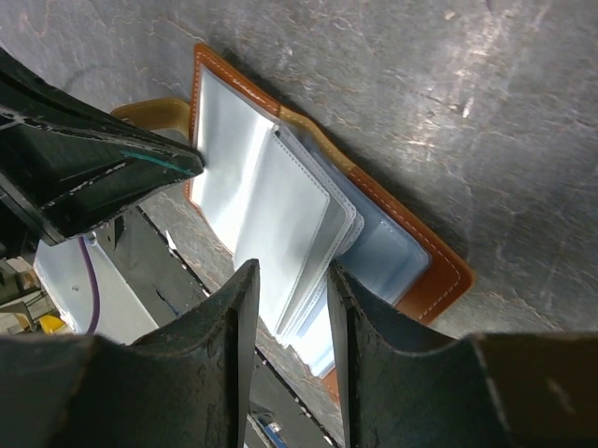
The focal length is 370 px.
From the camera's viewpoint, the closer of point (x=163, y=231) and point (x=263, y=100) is point (x=263, y=100).
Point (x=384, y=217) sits 13.2 cm from the camera.
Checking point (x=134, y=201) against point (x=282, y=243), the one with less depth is point (x=282, y=243).
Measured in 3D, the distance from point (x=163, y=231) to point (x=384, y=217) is 20.9 cm.
